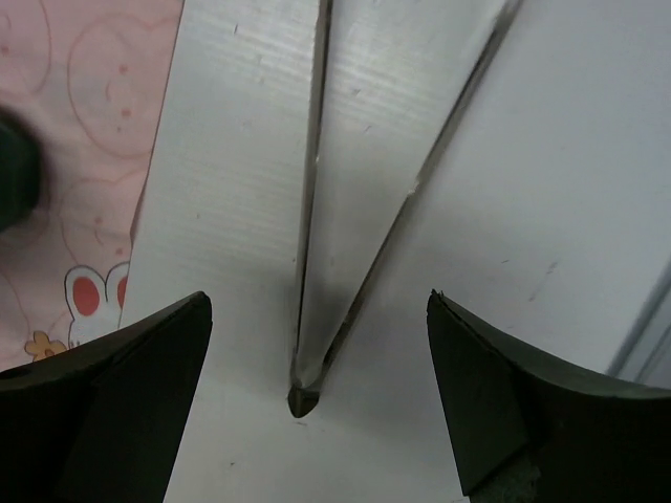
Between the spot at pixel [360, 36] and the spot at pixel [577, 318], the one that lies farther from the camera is the spot at pixel [577, 318].
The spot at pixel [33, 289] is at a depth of two hundred twenty-nine millimetres.
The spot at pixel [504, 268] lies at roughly two hundred eleven millimetres from the camera.
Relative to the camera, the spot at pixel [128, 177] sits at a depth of two hundred nine millimetres.
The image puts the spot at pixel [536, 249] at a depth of two hundred seven millimetres.
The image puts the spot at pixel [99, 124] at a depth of two hundred one millimetres.
